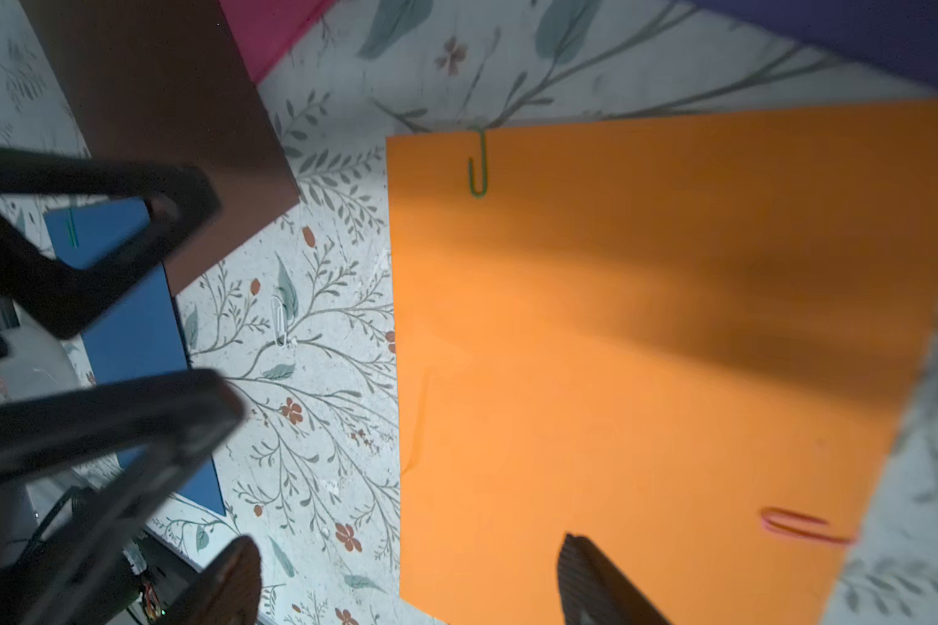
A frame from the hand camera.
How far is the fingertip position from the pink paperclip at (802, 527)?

The pink paperclip at (802, 527) is 118 mm away.

